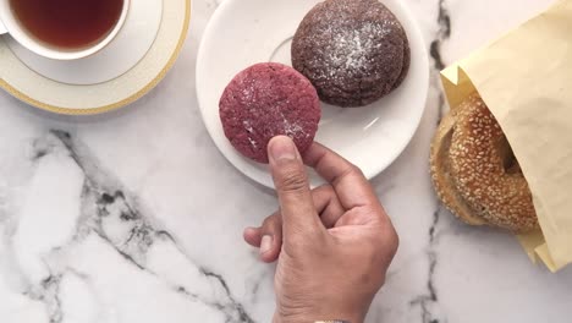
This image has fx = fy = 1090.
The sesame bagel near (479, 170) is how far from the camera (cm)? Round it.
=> 73 cm.
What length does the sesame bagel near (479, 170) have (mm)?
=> 90 mm.
